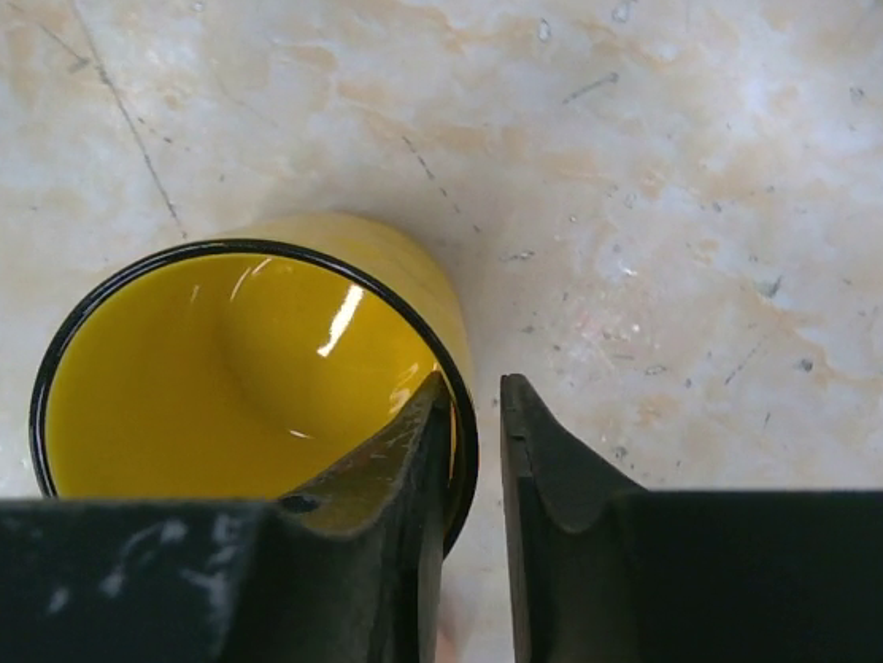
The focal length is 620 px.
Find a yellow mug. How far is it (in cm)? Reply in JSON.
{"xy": [234, 361], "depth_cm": 19.4}
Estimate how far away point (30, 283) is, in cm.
19.8
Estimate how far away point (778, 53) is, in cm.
19.1
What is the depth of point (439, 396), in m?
0.127
